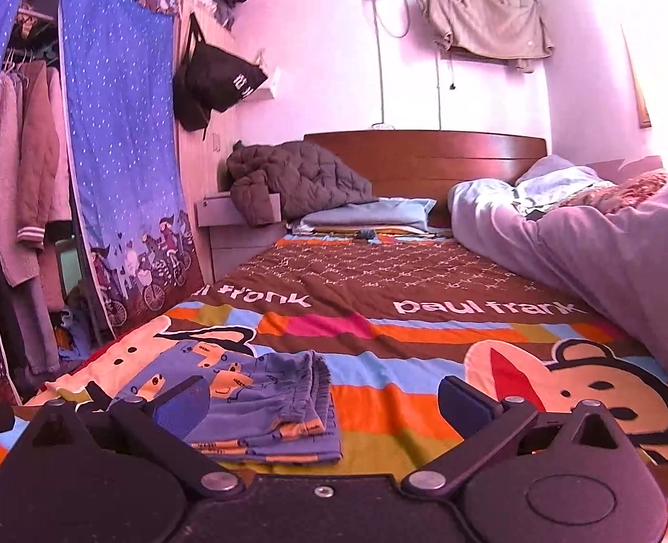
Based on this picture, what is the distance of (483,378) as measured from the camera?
16.52 inches

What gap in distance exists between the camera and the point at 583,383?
1.225 feet

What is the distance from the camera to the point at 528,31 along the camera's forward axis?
61.23 inches

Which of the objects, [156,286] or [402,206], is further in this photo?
[402,206]

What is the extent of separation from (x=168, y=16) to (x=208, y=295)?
1326 mm

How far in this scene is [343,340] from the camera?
1.782 ft

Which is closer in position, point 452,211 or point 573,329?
point 573,329

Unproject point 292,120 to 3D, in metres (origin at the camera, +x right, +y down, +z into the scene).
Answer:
(-0.252, -0.946, 2.066)

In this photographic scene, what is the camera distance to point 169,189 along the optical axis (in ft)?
4.010

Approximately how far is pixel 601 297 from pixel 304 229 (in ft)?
4.294

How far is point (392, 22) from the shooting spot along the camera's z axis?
1.828 meters

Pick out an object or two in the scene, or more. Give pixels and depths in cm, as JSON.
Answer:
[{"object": "rumpled lilac duvet", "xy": [604, 251], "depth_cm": 51.3}, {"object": "wooden headboard", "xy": [424, 157], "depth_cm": 191.6}, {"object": "dark quilted jacket", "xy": [296, 176], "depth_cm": 161.2}, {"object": "pants", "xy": [254, 403], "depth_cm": 32.1}]

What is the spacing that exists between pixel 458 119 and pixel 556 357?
186.7 centimetres

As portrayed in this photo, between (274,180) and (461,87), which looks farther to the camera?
(461,87)

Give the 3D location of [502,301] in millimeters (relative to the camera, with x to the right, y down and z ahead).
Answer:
(366, 61, 704)

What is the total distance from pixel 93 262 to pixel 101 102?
537 millimetres

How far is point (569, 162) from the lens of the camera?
1.502 meters

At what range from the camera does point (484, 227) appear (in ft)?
3.757
